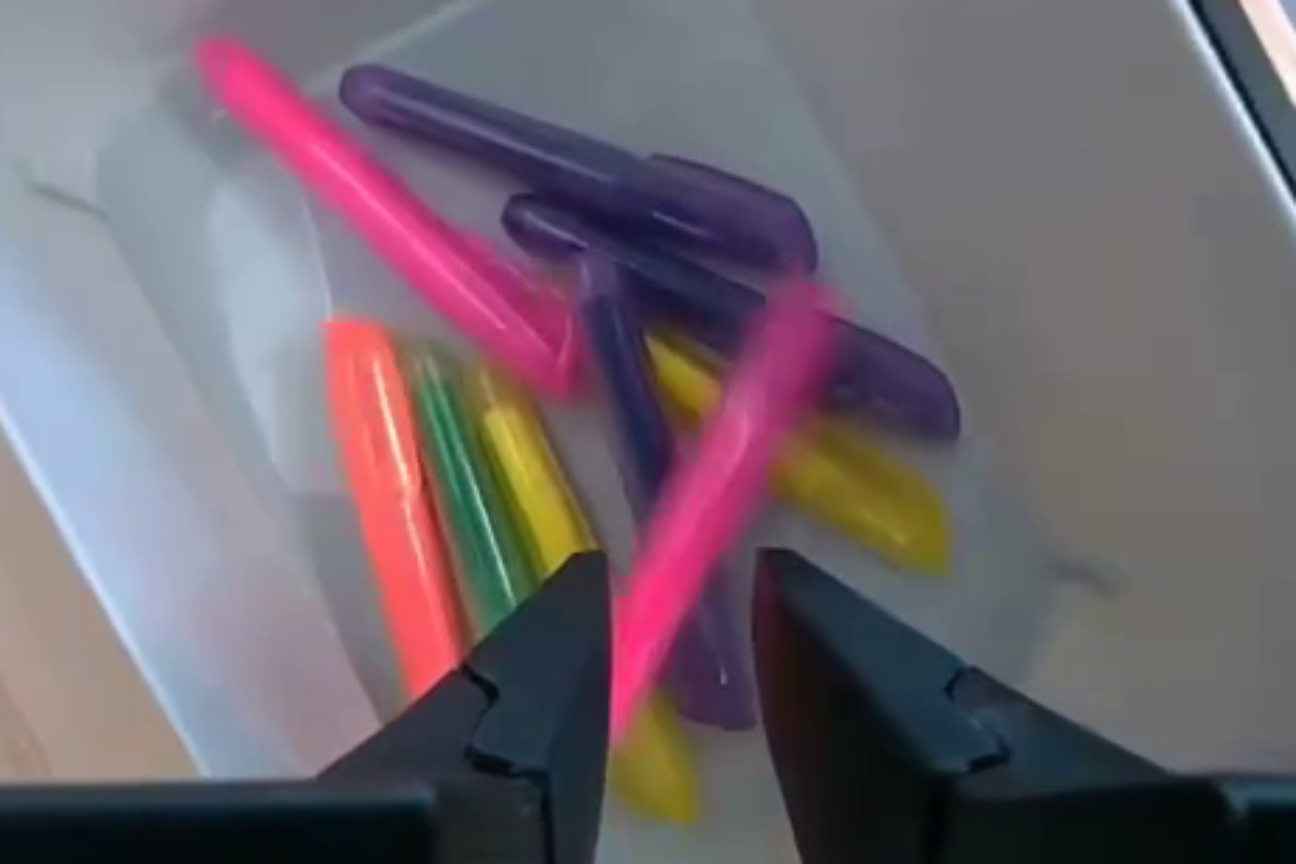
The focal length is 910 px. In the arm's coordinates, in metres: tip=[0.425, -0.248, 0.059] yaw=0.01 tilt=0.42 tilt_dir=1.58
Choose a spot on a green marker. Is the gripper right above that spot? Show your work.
Green marker: pixel (495, 582)
Spot straight below the gripper: (661, 552)
Offset right in the image ≈ -0.028 m
Offset up in the image ≈ -0.004 m
Image right, in the arm's axes = (cos(yaw), sin(yaw)) = (cos(0.01), sin(0.01)) = (1.000, 0.010)
Image up, in the arm's axes = (-sin(yaw), cos(yaw)) = (-0.010, 1.000)
Move = offset right × image right + offset up × image up = -0.028 × (1.000, 0.010) + (-0.004) × (-0.010, 1.000) = (-0.028, -0.004) m
Goal = tip + move = (0.425, -0.248) + (-0.028, -0.004) = (0.397, -0.252) m
Length of the move = √((-0.028)² + (-0.004)²) = 0.028 m
Lined up (within 0.02 m)? 0.028 ≥ 0.02, so no
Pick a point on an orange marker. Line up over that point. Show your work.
Orange marker: pixel (371, 399)
Spot straight below the gripper: (661, 552)
Offset right in the image ≈ -0.050 m
Offset up in the image ≈ 0.026 m
Image right, in the arm's axes = (cos(yaw), sin(yaw)) = (cos(0.01), sin(0.01)) = (1.000, 0.010)
Image up, in the arm's axes = (-sin(yaw), cos(yaw)) = (-0.010, 1.000)
Move = offset right × image right + offset up × image up = -0.050 × (1.000, 0.010) + 0.026 × (-0.010, 1.000) = (-0.050, 0.025) m
Goal = tip + move = (0.425, -0.248) + (-0.050, 0.025) = (0.375, -0.223) m
Length of the move = √((-0.050)² + 0.025²) = 0.056 m
Lined up already (within 0.02 m)? 0.056 ≥ 0.02, so no
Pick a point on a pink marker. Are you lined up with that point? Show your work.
Pink marker: pixel (483, 293)
Spot straight below the gripper: (661, 552)
Offset right in the image ≈ -0.031 m
Offset up in the image ≈ 0.044 m
Image right, in the arm's axes = (cos(yaw), sin(yaw)) = (cos(0.01), sin(0.01)) = (1.000, 0.010)
Image up, in the arm's axes = (-sin(yaw), cos(yaw)) = (-0.010, 1.000)
Move = offset right × image right + offset up × image up = -0.031 × (1.000, 0.010) + 0.044 × (-0.010, 1.000) = (-0.031, 0.044) m
Goal = tip + move = (0.425, -0.248) + (-0.031, 0.044) = (0.394, -0.204) m
Length of the move = √((-0.031)² + 0.044²) = 0.054 m
Lined up (within 0.02 m)? 0.054 ≥ 0.02, so no
